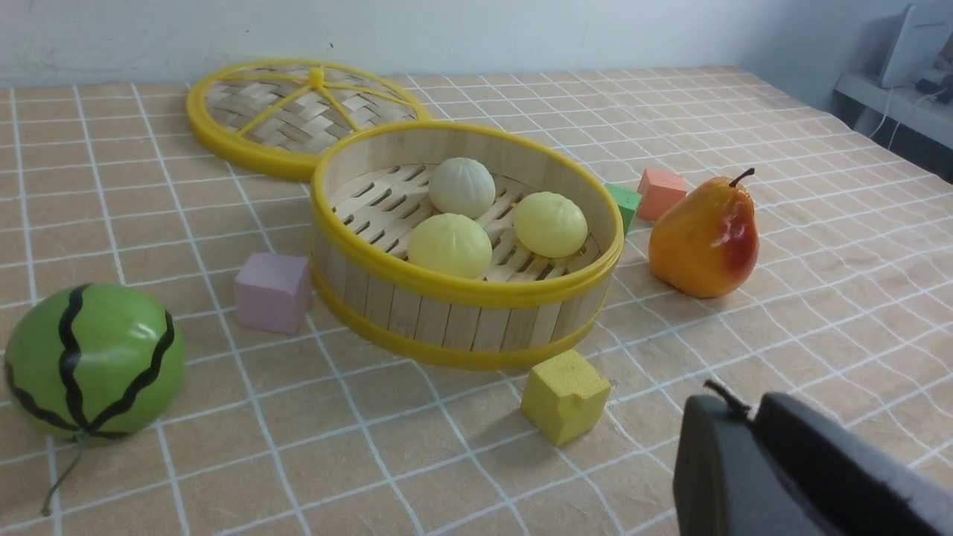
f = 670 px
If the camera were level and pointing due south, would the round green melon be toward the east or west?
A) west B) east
B

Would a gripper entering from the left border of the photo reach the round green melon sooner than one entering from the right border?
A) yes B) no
A

